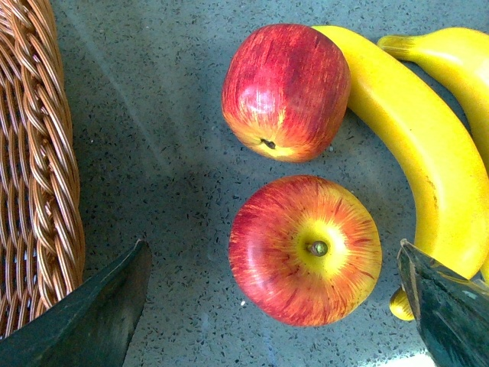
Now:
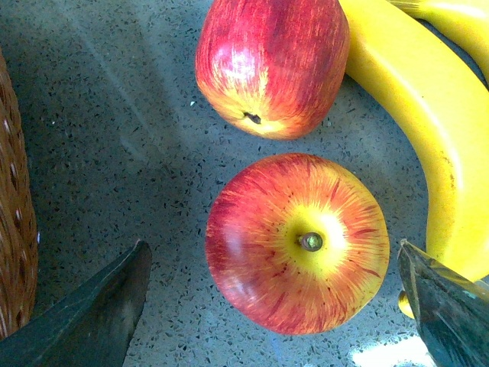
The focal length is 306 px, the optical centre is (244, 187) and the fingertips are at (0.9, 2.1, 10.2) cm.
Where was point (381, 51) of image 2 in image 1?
[376, 90]
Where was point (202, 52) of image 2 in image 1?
[229, 90]
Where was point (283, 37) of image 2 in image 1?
[298, 82]
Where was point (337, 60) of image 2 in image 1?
[340, 100]
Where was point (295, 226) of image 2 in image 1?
[305, 235]
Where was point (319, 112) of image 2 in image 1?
[325, 142]
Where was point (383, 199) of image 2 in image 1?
[377, 215]
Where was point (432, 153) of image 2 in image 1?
[419, 177]
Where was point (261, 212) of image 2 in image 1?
[279, 223]
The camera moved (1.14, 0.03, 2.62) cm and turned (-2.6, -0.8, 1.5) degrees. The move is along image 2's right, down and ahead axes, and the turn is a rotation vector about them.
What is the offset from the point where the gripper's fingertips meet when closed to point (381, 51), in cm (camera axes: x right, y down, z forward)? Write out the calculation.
Match in image 1: (376, 90)
Lens distortion: small
Corrected for the turn = (376, 90) rotated by (2.6, 0.8, -1.5) degrees = (380, 70)
Disparity in y = 70 − 51 = 19 px
Pixels from centre = 70 − 187 = -117 px
Depth = (focal length × move down − pixels from centre × move ahead) ÷ disparity = (306 × 0.03 − (-117) × 2.62) ÷ 19 = (9.18 − (-306.54)) ÷ 19 = 315.72 ÷ 19 = 16.6 cm
Right of the camera ≈ 7.6 cm
Down from the camera ≈ -7.5 cm
Offset = (right, down, depth) − fingertips = (7.6, -7.5, 16.6) − (0.9, 2.1, 10.2) = (6.7, -9.6, 6.4) cm
Would closing now pinch that exact spot? no
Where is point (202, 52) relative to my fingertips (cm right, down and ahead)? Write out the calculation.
Match in image 1: (229, 90)
Lens distortion: small
Corrected for the turn = (229, 90) rotated by (2.6, 0.8, -1.5) degrees = (230, 75)
Disparity in x = 230 − 202 = 28 px
Pixels from centre = 230 − 244 = -14 px
Depth = (focal length × move right − pixels from centre × move ahead) ÷ disparity = (306 × 1.14 − (-14) × 2.62) ÷ 28 = (348.84 − (-36.68)) ÷ 28 = 385.52 ÷ 28 = 13.8 cm
Right of the camera = (x − centre x) × depth ÷ focal length = (202 − 244) × 13.8 ÷ 306 = -1.9 cm
Down from the camera = (y − centre y) × depth ÷ focal length = (52 − 187) × 13.8 ÷ 306 = -6.1 cm
Offset = (right, down, depth) − fingertips = (-1.9, -6.1, 13.8) − (0.9, 2.1, 10.2) = (-2.8, -8.2, 3.6) cm
Would closing now pinch that exact spot? no
